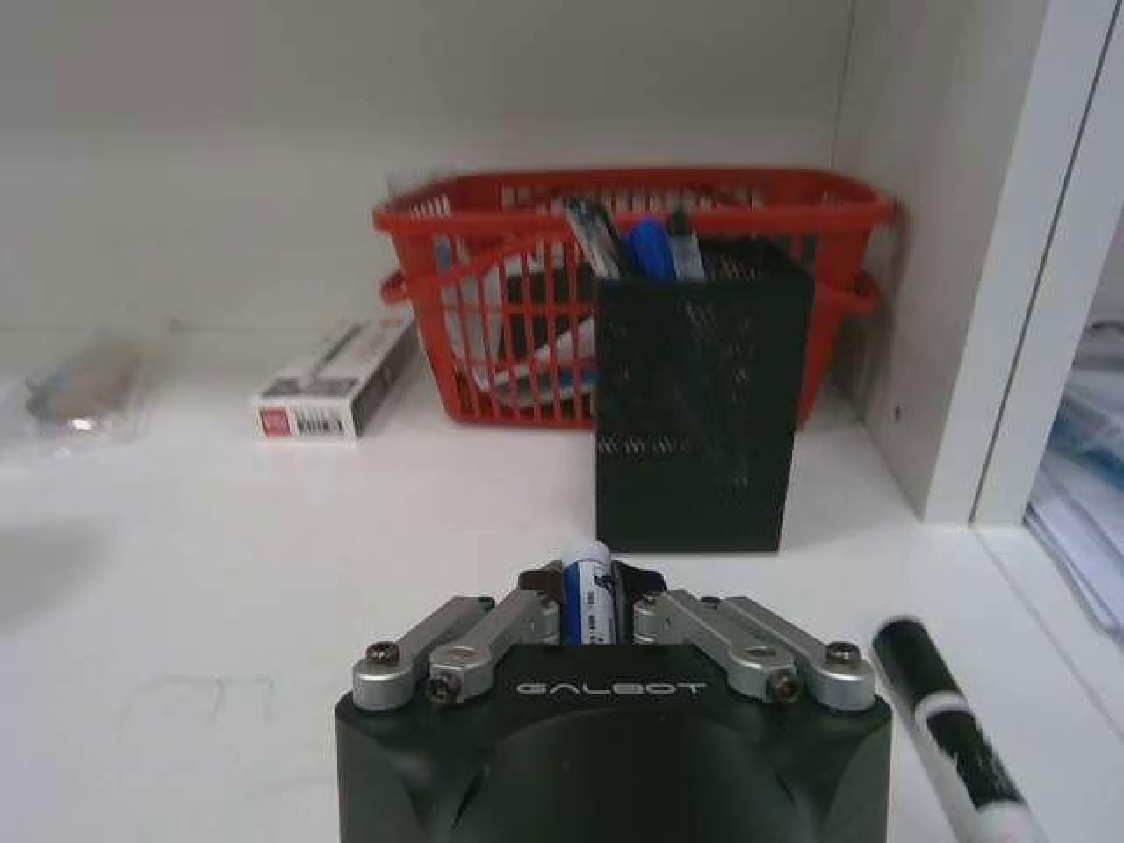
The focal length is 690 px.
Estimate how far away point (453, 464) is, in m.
0.34
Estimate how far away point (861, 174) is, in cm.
38.0
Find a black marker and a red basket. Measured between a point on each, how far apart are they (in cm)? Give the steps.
Black marker: pixel (949, 747), depth ≈ 17.3 cm
Red basket: pixel (527, 290), depth ≈ 32.1 cm
Gap across the image ≈ 18.4 cm
Depth gap = 32.1 − 17.3 = 14.8 cm
Straight-line distance = √(gap across the image² + depth gap²) = √(18.4² + 14.8²) = 23.6 cm
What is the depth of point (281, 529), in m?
0.29
